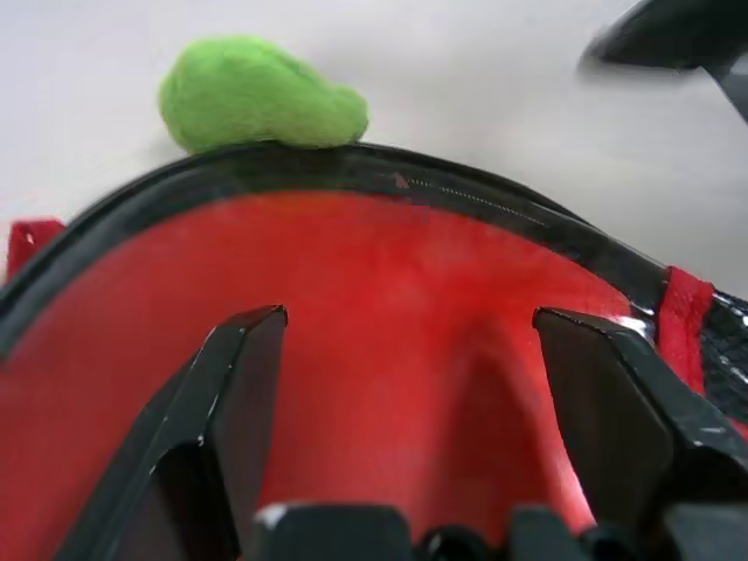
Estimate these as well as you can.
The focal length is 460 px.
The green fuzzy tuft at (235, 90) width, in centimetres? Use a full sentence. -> To fit around the green fuzzy tuft at (235, 90), the fingers should spread 3.2 cm.
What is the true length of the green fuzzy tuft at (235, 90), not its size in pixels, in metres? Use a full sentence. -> The estimate for the length of the green fuzzy tuft at (235, 90) is 0.067 m.
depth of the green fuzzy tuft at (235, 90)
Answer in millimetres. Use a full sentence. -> Along the camera's viewing axis, the green fuzzy tuft at (235, 90) is 151 mm out.
